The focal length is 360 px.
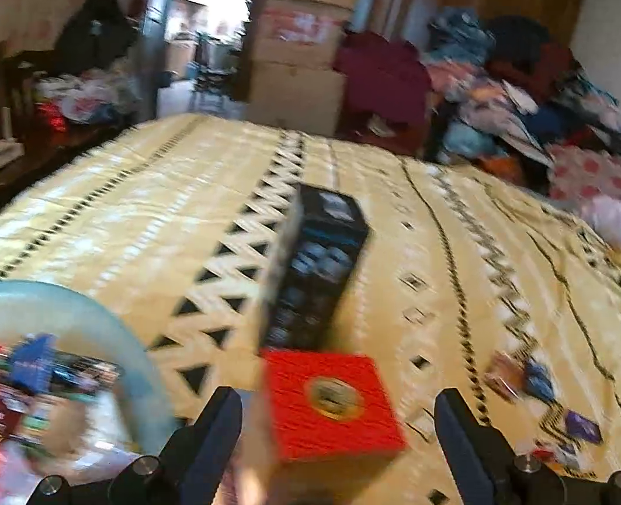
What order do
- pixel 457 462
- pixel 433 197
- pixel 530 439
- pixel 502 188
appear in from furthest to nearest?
pixel 502 188 > pixel 433 197 > pixel 530 439 > pixel 457 462

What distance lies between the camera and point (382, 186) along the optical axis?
38.28 inches

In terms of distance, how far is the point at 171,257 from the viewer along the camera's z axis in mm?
527

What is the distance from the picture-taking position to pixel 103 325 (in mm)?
253

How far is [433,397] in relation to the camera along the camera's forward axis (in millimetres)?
397

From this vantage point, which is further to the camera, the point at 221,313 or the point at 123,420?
the point at 221,313

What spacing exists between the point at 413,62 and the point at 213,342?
165.1 centimetres

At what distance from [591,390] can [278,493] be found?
0.566 metres

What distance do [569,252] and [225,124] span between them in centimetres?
118.8

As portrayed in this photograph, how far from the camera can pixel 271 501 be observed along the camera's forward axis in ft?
0.611

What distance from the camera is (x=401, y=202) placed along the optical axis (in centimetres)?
89.3

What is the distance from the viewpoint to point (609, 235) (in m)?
0.793

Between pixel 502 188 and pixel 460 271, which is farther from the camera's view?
pixel 502 188

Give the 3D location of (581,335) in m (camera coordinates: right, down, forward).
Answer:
(0.549, 0.151, 0.563)

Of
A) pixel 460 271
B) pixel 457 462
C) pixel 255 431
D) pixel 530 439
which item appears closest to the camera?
pixel 457 462

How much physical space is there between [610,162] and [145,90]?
2705 mm

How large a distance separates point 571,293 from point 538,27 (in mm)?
1704

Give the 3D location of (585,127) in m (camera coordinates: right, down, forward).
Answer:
(1.232, -0.634, 1.225)

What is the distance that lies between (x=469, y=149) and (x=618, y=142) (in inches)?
30.34

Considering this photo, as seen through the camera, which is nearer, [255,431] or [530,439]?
[255,431]

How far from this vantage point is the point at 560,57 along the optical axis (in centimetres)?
134.6

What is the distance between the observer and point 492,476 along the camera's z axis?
58mm

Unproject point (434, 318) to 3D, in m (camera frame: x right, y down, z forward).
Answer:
(0.194, 0.101, 0.531)
